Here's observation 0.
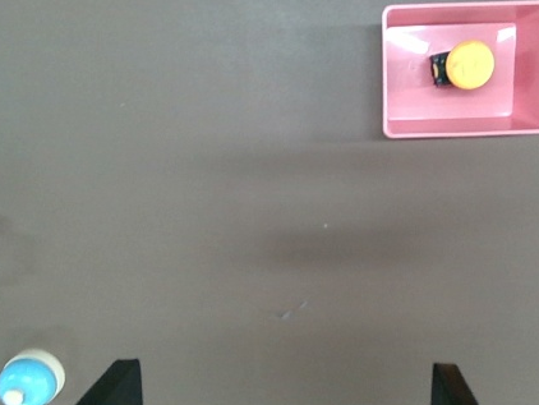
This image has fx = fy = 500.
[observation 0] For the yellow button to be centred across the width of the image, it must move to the left.
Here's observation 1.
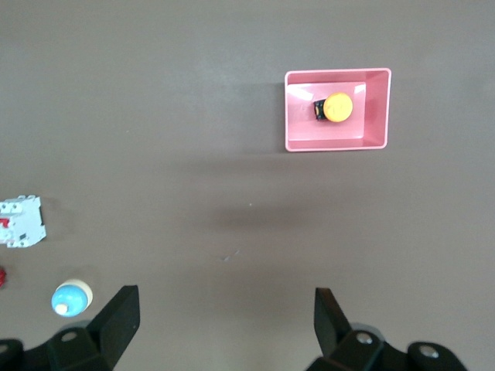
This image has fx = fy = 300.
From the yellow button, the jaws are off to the left as seen in the photo.
